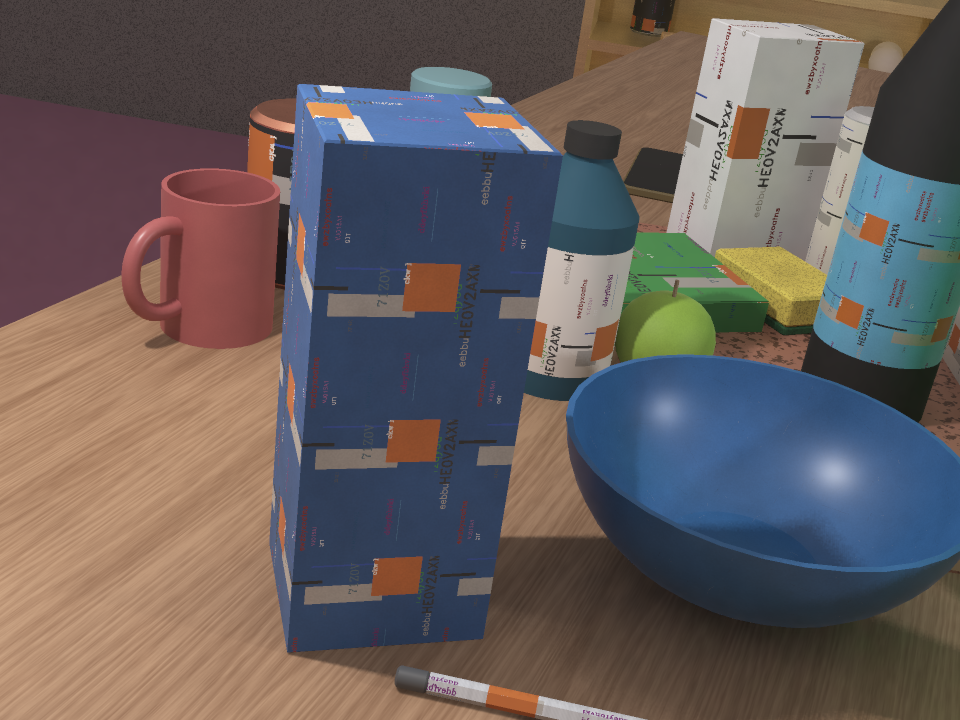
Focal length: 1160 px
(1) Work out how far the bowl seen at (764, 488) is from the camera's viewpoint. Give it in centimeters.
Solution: The bowl seen at (764, 488) has a depth from the camera of 57.9 cm.
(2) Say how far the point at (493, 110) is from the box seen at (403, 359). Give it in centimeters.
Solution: Taking depth into account, the point at (493, 110) and the box seen at (403, 359) are 9.8 cm apart.
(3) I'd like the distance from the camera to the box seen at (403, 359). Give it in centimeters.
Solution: The box seen at (403, 359) has a depth from the camera of 39.8 cm.
